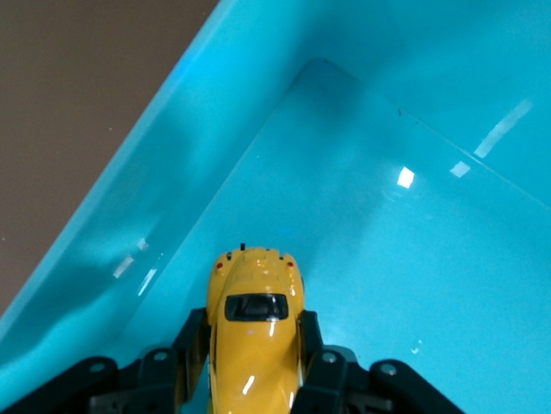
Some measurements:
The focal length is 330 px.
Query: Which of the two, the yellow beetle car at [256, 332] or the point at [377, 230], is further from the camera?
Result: The point at [377, 230] is the farther one.
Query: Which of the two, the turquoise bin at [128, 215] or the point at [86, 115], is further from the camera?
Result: The point at [86, 115] is the farther one.
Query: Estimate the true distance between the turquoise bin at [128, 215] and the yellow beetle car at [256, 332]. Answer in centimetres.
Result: Looks like 7.0 cm.
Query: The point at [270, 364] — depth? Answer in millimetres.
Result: Approximately 136 mm.
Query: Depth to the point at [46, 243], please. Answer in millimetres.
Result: Depth: 204 mm.
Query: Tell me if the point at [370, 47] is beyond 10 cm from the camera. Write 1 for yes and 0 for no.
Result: 1
